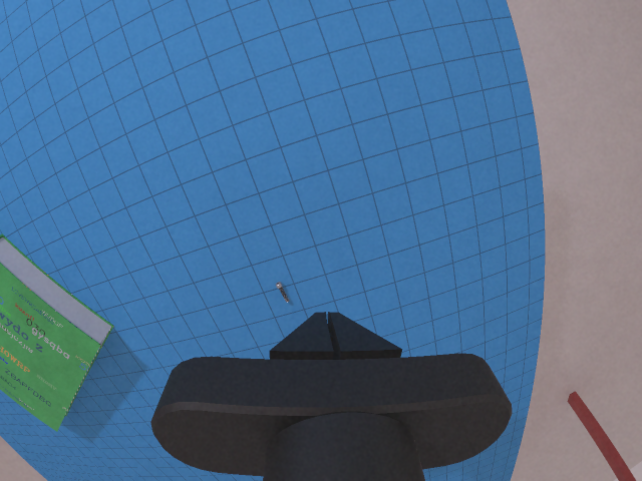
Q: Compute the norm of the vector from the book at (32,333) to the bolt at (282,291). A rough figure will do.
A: Roughly 24 cm
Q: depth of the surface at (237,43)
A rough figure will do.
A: Roughly 19 cm
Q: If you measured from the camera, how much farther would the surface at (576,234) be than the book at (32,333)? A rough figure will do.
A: Roughly 86 cm
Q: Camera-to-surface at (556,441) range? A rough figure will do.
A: Roughly 168 cm
